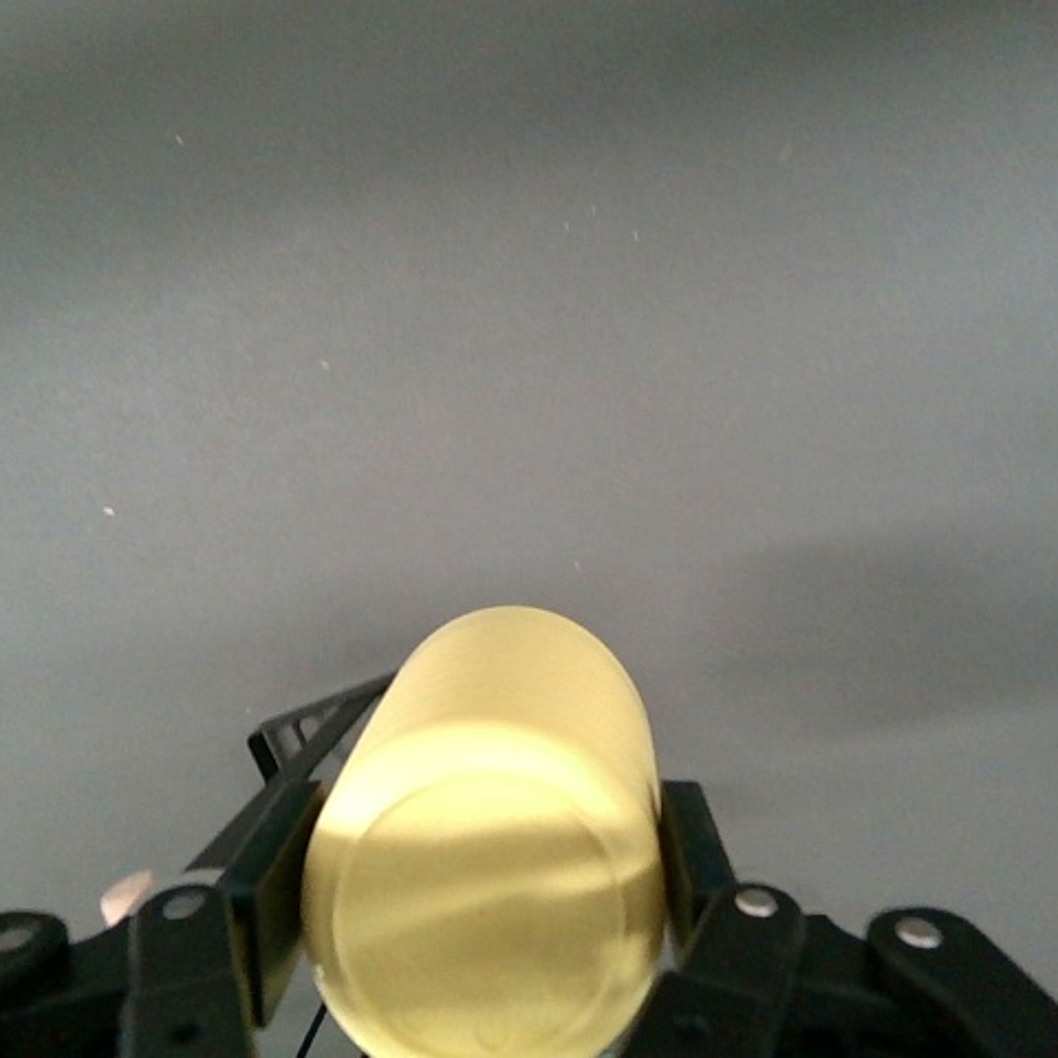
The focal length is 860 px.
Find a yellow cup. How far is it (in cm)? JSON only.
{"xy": [486, 865], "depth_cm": 13.1}
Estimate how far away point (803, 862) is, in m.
0.37
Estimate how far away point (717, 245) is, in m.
0.33
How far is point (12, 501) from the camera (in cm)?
40.6
